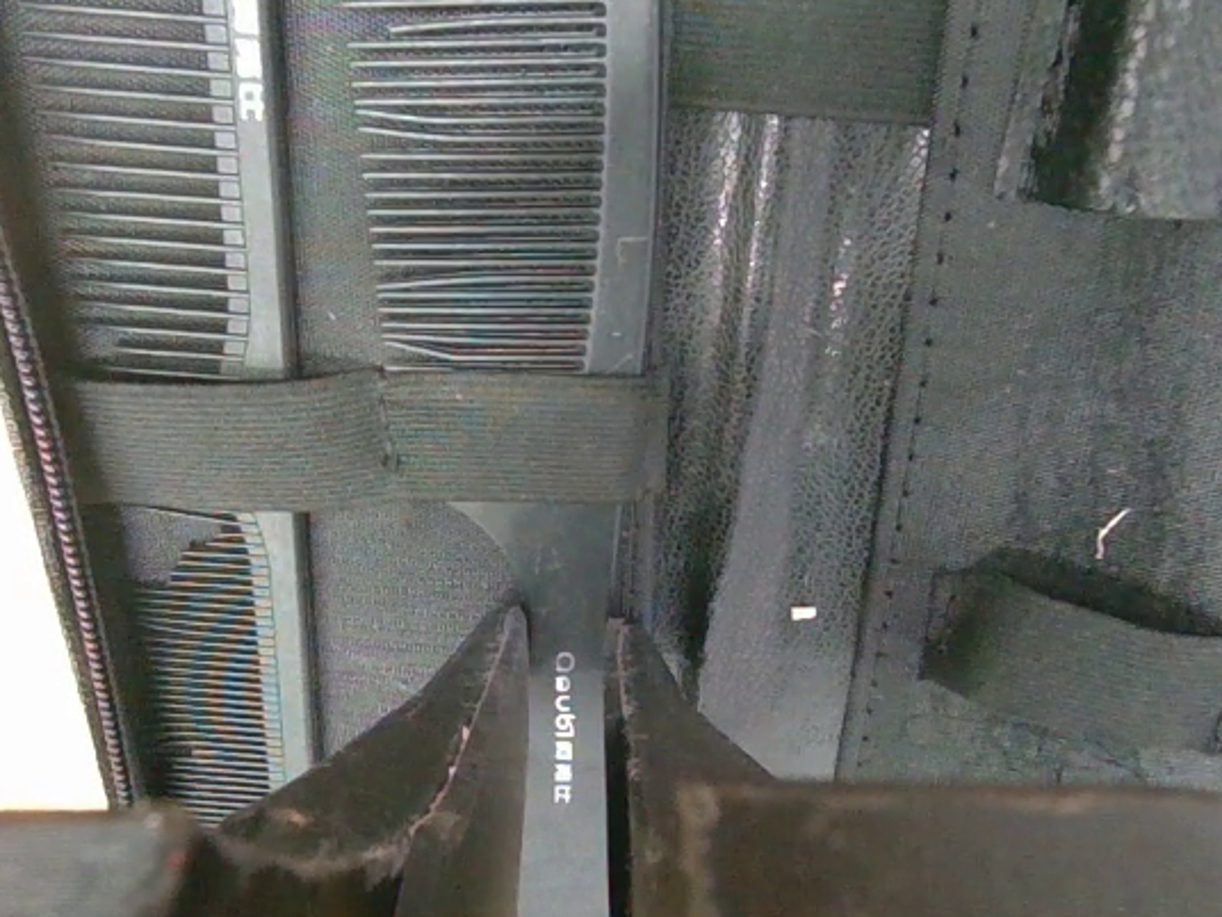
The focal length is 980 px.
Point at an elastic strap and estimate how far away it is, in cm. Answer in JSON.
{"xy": [333, 436], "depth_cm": 13.1}
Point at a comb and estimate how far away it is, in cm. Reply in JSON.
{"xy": [504, 206], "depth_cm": 12.0}
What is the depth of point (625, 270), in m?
0.124
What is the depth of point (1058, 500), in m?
0.126
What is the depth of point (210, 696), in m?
0.153
